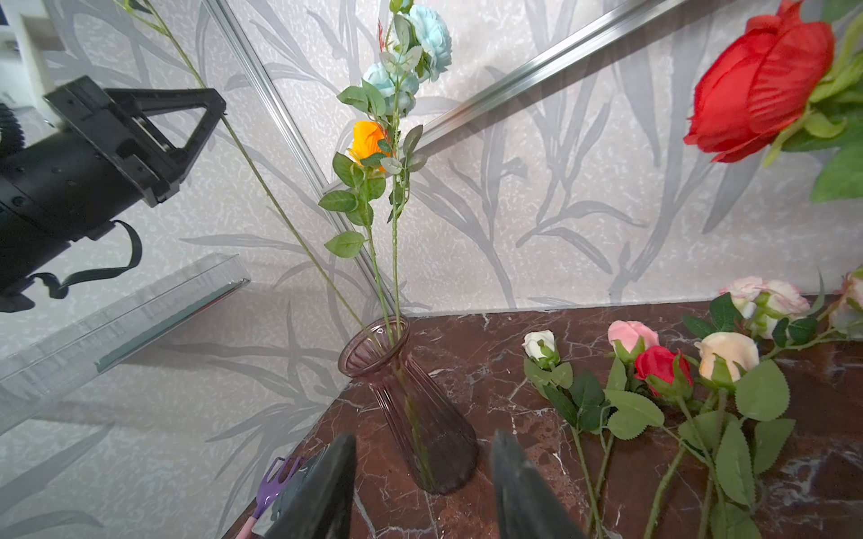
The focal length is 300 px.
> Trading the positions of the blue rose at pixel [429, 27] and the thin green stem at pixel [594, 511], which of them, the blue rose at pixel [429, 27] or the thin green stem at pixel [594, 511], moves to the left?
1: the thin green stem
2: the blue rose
1
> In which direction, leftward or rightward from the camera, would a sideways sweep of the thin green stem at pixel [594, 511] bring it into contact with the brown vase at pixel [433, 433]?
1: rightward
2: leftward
2
